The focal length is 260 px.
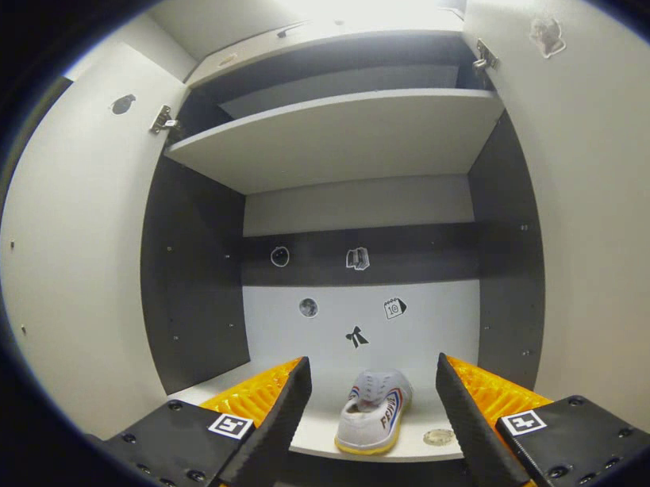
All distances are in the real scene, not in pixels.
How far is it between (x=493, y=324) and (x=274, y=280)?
41.0cm

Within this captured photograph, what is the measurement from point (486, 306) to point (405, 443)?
0.910ft

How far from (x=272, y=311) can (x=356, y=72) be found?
1.718ft

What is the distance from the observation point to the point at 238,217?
0.53m

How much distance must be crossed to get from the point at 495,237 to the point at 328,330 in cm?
34.5

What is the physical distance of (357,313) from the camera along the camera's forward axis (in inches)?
17.36

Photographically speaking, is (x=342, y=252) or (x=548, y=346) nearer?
(x=548, y=346)

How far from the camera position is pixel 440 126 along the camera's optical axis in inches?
10.71

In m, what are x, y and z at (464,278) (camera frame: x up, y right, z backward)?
(-0.069, 0.243, -0.391)

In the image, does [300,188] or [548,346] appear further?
[300,188]

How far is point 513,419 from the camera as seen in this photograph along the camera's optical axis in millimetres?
48

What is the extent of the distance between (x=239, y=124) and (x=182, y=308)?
0.32 m

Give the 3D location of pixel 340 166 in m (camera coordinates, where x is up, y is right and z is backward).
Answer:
(0.151, 0.023, -0.417)

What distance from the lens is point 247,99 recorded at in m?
0.40

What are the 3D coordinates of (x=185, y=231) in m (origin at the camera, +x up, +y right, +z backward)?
(0.025, -0.237, -0.381)

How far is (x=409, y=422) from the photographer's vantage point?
0.24 metres

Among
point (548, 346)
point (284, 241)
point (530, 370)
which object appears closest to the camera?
point (548, 346)

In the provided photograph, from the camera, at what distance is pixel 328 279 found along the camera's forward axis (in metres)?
0.47

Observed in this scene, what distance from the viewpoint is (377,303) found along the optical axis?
0.43 meters

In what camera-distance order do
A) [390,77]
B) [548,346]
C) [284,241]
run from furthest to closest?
1. [284,241]
2. [390,77]
3. [548,346]

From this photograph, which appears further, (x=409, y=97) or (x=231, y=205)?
(x=231, y=205)

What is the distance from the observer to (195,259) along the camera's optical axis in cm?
40.2

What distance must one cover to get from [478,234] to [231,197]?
49.2 centimetres
